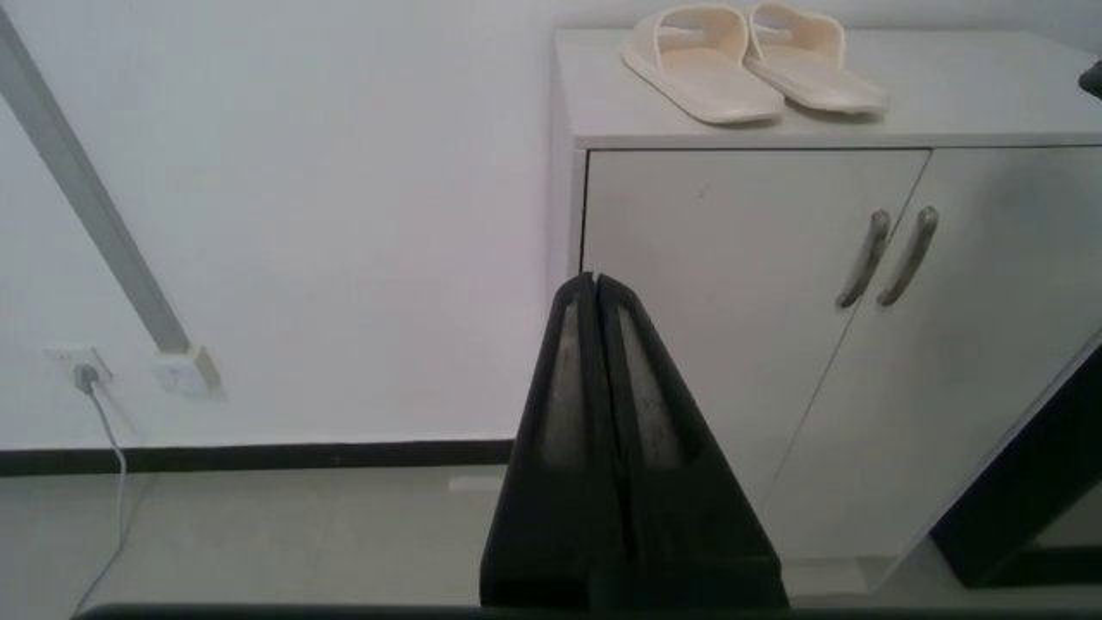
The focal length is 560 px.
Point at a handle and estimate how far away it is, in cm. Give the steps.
Pixel: (870, 257)
Edge pixels: (846, 306), (886, 213)
Size in pixels = √((886 - 846)² + (306 - 213)²) = 101 px
Actual size ≈ 8.0 cm
Depth = focal length × actual size / size in pixels = 560 × 8.0 / 101 = 44.4 cm
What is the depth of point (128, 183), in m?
0.629
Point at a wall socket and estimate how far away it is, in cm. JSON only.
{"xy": [66, 359], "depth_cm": 77.7}
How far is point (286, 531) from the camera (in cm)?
87.4
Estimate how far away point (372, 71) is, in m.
0.574
